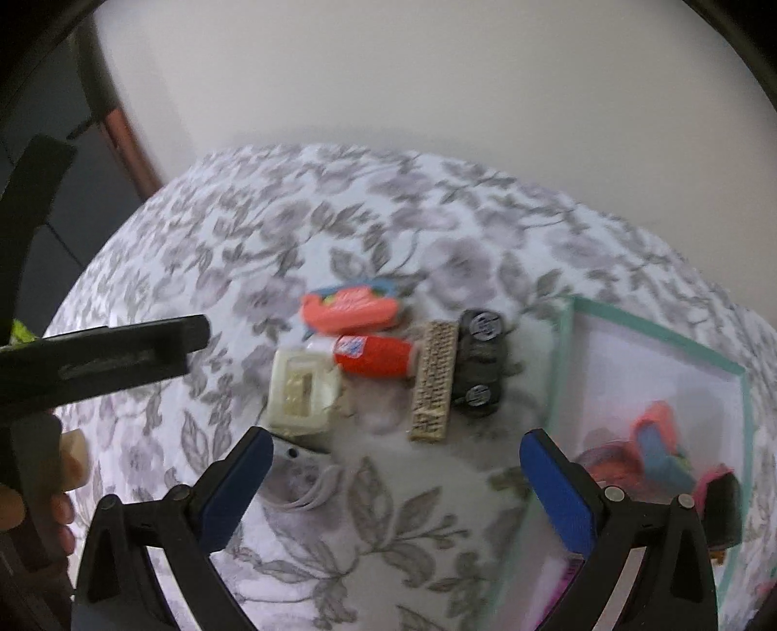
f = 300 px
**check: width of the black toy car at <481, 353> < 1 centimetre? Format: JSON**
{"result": false}

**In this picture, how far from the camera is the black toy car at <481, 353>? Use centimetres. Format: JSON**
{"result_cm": 17.4}

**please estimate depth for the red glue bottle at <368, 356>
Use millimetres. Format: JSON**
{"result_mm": 190}

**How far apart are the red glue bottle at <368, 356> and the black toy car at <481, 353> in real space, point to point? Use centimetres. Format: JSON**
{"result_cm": 7.1}

